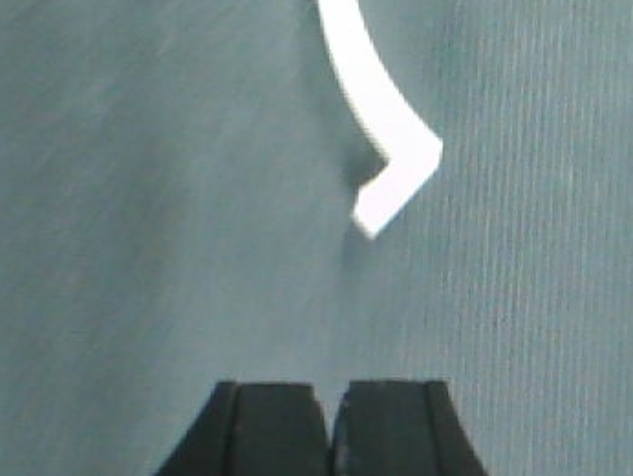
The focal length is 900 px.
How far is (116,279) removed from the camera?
0.254 meters

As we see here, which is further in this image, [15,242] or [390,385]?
[15,242]

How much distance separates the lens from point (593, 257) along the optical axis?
25.0cm

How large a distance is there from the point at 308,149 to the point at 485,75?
0.053 meters

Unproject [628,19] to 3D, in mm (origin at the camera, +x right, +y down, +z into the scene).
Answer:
(86, -60, 246)

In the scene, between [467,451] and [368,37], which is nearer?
[467,451]

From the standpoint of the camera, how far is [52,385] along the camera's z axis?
0.258 meters

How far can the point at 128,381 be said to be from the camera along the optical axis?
257mm

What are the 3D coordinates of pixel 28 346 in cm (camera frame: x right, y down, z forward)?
(-8.1, 3.0, 25.7)

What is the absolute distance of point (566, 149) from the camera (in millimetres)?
249

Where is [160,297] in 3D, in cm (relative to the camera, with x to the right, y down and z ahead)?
(-4.4, 1.7, 25.4)

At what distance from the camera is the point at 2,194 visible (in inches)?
9.88

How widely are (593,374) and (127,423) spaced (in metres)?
0.130

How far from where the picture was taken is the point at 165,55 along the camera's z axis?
0.249 m

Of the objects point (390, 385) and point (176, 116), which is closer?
point (390, 385)

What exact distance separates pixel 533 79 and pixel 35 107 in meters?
0.137

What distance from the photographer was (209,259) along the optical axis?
253 millimetres

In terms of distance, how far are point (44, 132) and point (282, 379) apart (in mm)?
94

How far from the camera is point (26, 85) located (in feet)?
0.813

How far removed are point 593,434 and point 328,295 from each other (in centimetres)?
8.1

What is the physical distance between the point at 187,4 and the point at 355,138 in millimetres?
60
